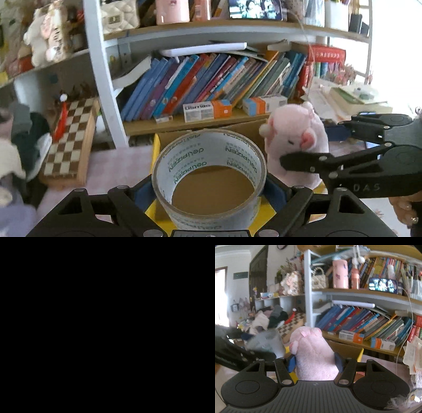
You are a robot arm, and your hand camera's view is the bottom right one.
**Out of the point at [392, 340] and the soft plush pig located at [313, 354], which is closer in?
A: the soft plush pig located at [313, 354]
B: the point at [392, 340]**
A

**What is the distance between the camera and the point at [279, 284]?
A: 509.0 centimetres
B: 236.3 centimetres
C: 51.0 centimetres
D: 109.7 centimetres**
D

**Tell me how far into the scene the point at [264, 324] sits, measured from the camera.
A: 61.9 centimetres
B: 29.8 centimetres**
A

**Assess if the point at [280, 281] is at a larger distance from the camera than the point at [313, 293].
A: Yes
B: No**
A

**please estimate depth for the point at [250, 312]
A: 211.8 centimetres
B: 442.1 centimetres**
A

